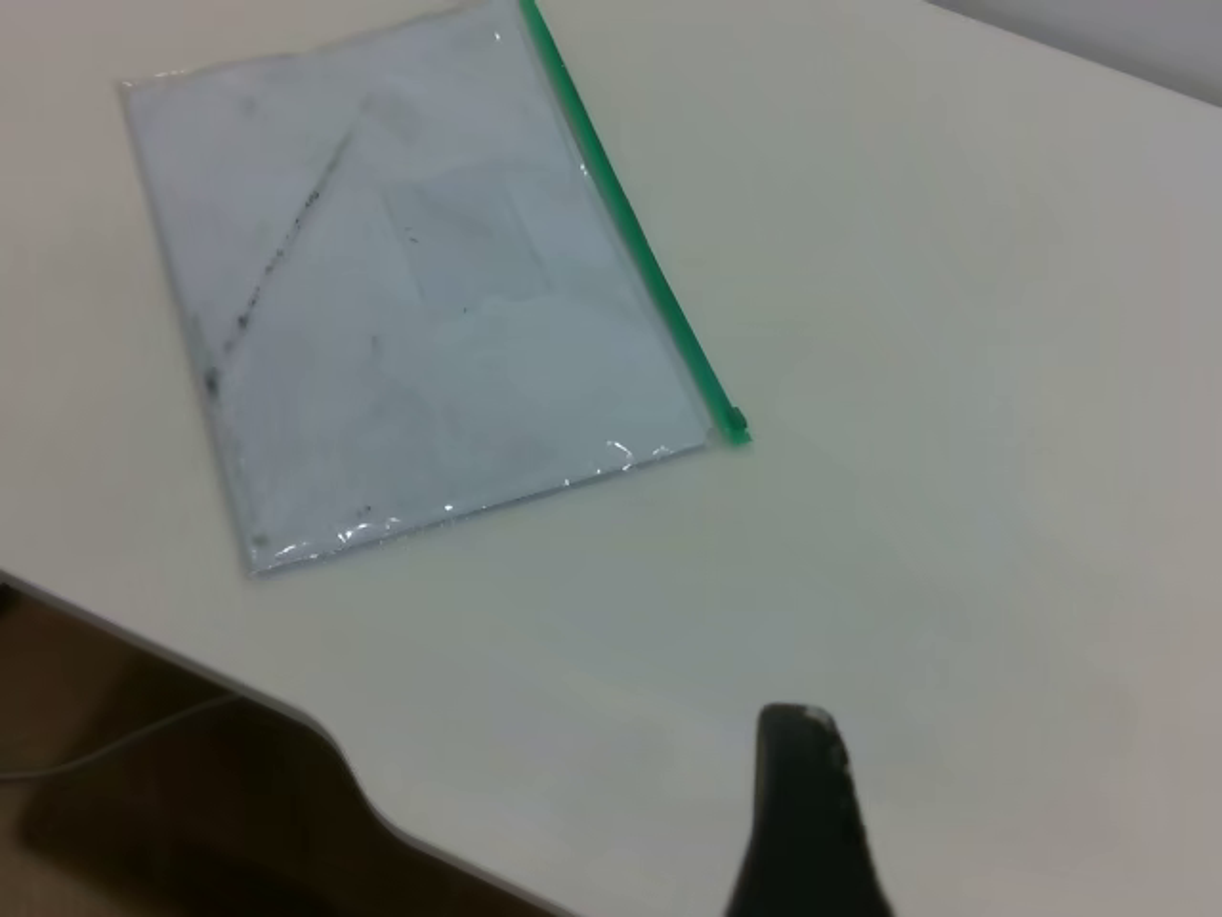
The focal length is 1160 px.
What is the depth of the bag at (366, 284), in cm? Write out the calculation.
True size ≈ 22.6 cm
Edge pixels: (183, 334), (614, 218)
Size in the image = √((614 - 183)² + (334 - 218)²) = 446 px
Distance from the camera = focal length · true size / size in the image = 1160 · 22.6 / 446 = 58.8 cm
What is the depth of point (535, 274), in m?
0.59
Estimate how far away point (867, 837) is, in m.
0.46
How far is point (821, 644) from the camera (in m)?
0.50
